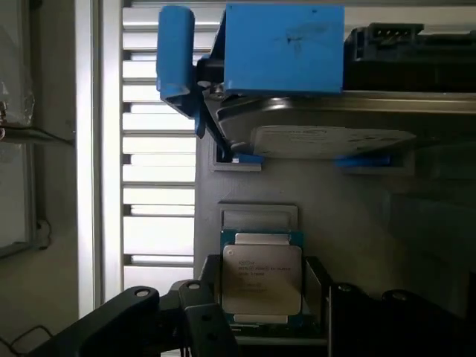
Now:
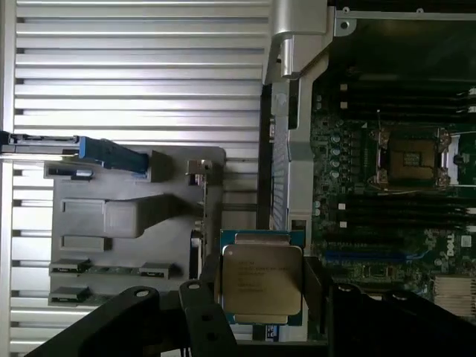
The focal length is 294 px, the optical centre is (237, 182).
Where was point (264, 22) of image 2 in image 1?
out of view
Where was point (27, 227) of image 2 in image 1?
[148, 250]
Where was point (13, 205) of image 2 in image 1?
[123, 215]
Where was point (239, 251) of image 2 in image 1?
moved
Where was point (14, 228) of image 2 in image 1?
[126, 252]
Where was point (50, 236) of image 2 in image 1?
[186, 265]
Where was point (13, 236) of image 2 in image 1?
[123, 264]
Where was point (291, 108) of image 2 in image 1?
out of view
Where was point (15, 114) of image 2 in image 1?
[122, 59]
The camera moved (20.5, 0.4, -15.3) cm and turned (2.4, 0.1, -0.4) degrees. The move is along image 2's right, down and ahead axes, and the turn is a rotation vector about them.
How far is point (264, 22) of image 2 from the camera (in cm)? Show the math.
Same point in image 1: out of view, so can't triangulate
Depth by eye ≈ 36.8 cm
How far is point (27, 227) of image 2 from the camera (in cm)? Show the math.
Same point in image 1: (148, 250)
Lens distortion: small
Corrected for the turn = (148, 250) rotated by (-2.4, -0.1, 0.4) degrees = (146, 263)
Shift in x = 146 - 27 = 119 px
Pixels from centre = 146 - 237 = -91 px
Depth = (focal length × move right - pixels from centre × move ahead) / shift = (294 × 20.5 - (-91) × (-15.3)) / 119 = (6027 - 1392.3) / 119 = 4634.7 / 119 = 38.9 cm
